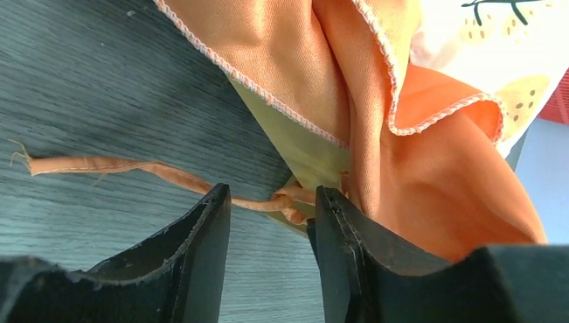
| depth order the point at (395, 170) vs the point at (152, 125) - farther | the point at (152, 125) |
| the point at (464, 136)/the point at (263, 74) farther from lens | the point at (464, 136) |
| camera range to the point at (100, 213) | 17.5 centimetres |
| the point at (42, 287) observed depth | 3.7 centimetres |
| depth of the point at (192, 97) | 19.4 centimetres |
| estimated 3D distance, the point at (395, 170) to the point at (42, 287) | 12.4 centimetres |
